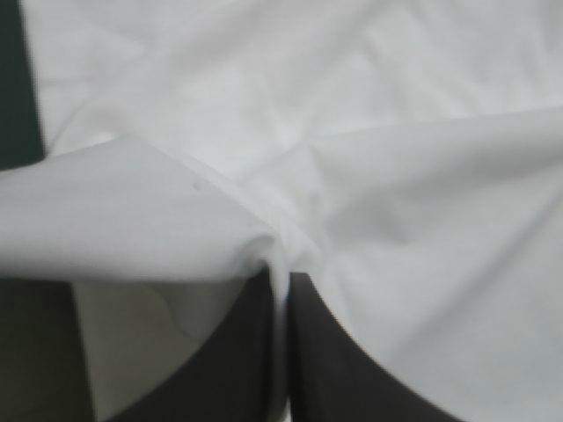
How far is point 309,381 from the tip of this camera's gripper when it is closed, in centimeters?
5.1

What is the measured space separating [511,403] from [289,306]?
172 millimetres

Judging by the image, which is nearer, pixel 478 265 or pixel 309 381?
pixel 309 381

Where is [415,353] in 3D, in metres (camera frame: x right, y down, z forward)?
(0.064, 0.077, 0.204)

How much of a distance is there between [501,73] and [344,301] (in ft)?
0.485

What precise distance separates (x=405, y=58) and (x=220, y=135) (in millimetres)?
105

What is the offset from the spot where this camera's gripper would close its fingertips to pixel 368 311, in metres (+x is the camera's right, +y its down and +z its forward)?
(0.040, 0.025, 0.082)

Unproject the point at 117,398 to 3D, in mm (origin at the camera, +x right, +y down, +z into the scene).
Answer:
(-65, 86, 180)

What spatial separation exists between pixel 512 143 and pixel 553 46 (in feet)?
0.221

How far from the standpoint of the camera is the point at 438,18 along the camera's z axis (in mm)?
232

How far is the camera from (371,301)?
0.203 meters

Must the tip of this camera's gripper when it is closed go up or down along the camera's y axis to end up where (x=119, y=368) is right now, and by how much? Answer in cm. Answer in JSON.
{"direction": "down", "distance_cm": 4.3}

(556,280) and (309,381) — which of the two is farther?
(556,280)

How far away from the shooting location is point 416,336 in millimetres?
203

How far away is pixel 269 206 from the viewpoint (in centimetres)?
19.6

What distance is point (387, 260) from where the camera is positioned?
0.209 metres

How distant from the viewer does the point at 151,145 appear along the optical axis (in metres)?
0.200

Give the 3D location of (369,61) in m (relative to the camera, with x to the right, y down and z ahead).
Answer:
(0.047, -0.065, 0.223)

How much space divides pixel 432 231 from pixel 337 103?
3.12 inches

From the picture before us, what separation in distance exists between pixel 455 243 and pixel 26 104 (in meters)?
0.208

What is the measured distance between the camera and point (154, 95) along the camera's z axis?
201mm

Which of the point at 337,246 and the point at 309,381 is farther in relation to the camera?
the point at 337,246

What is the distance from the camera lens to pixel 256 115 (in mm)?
209

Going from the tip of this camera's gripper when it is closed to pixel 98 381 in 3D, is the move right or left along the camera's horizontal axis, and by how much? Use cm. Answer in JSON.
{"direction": "left", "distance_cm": 7.5}

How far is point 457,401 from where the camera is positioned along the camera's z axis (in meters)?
0.205
